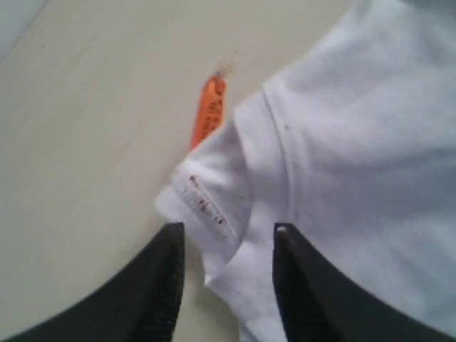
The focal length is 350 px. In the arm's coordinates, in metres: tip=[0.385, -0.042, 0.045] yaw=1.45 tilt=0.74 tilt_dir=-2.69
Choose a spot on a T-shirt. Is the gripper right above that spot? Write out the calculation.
T-shirt: at (353, 190)
Going straight down, the gripper lands at: (290, 247)
Offset right in the picture ~ 0.033 m
Offset up in the picture ~ 0.027 m
Picture right, in the arm's axes = (cos(yaw), sin(yaw)) = (cos(1.45), sin(1.45)) = (0.121, 0.993)
Picture up, in the arm's axes = (-sin(yaw), cos(yaw)) = (-0.993, 0.121)
Move = offset right * picture right + offset up * picture up = 0.033 * (0.121, 0.993) + 0.027 * (-0.993, 0.121) = (-0.023, 0.036) m
New position = tip + move = (0.385, -0.042) + (-0.023, 0.036) = (0.362, -0.006) m
Length of the move = sqrt((-0.023)**2 + 0.036**2) = 0.043 m
Lined up (within 0.02 m)? 0.043 >= 0.02, so no
